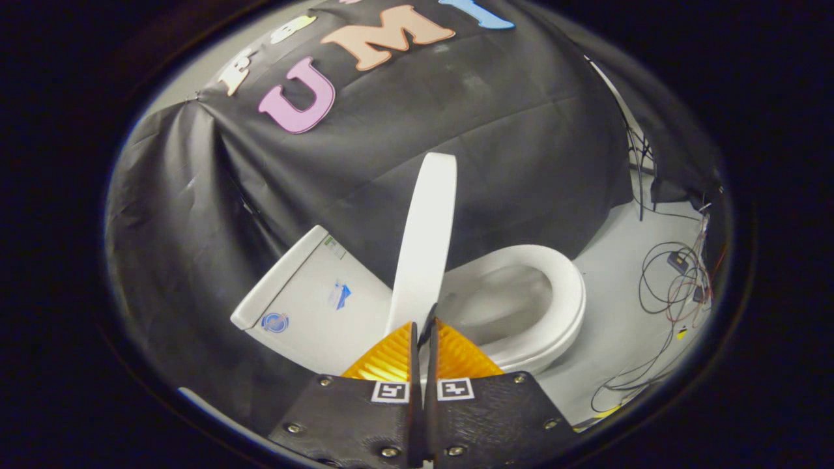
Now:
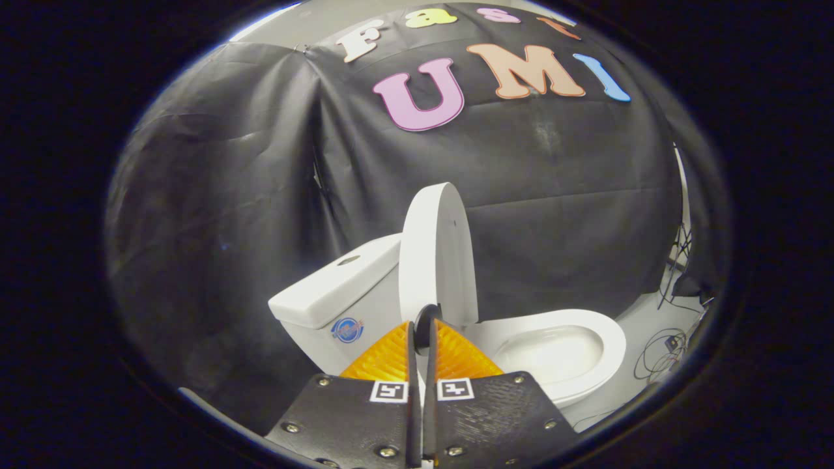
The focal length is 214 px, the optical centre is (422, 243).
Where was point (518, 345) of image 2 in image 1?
[466, 297]
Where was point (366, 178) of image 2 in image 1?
[284, 188]
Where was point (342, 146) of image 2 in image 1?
[254, 170]
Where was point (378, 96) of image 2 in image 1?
[265, 113]
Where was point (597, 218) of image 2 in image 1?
[513, 146]
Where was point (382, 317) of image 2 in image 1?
[303, 307]
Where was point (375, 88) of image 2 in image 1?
[260, 108]
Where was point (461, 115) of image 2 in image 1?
[337, 101]
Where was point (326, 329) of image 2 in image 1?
[258, 326]
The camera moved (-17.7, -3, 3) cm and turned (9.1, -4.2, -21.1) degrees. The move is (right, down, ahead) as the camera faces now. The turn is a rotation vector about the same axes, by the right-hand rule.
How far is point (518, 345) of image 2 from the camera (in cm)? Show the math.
In image 1: (466, 297)
Lens distortion: too large to triangulate
Depth ≈ 44.7 cm
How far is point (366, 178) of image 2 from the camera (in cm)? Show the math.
In image 1: (284, 188)
Lens distortion: too large to triangulate
Depth ≈ 73.0 cm
